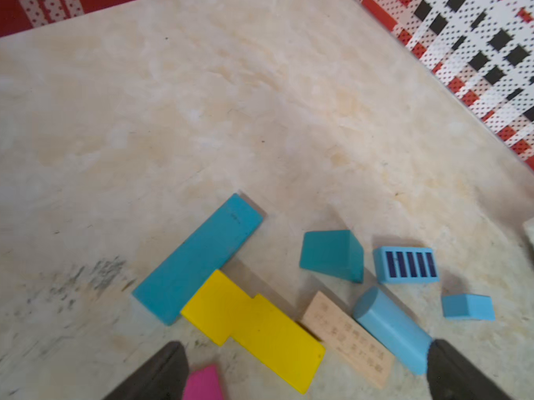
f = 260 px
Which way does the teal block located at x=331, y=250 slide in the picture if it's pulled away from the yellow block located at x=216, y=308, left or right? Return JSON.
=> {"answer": "right"}
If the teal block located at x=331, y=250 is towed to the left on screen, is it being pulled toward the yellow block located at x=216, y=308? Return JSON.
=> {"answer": "yes"}
